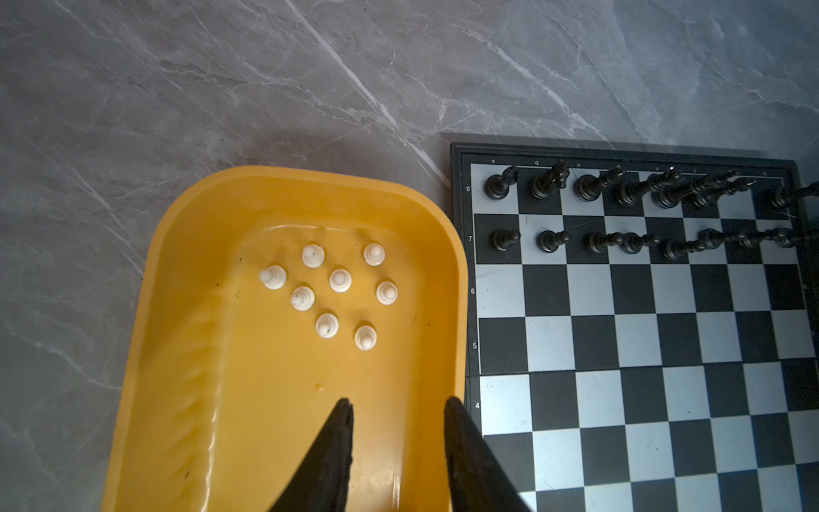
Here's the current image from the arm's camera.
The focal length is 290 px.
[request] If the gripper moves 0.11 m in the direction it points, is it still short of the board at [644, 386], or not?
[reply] No
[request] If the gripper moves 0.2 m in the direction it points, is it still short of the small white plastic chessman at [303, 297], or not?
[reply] No
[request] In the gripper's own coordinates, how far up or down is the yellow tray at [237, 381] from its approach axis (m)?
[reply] 0.073 m down
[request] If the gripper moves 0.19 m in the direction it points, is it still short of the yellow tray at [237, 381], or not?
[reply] No
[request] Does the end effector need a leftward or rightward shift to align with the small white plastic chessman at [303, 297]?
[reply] Left
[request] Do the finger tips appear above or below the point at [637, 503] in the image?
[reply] Above
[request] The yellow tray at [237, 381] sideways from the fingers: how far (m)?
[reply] 0.108 m left
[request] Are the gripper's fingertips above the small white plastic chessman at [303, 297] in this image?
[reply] No
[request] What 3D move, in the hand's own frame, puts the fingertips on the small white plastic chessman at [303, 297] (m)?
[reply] 0.065 m left / 0.029 m down / 0.105 m forward
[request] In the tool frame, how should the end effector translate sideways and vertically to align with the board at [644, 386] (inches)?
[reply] 7.2 in right / 3.6 in down
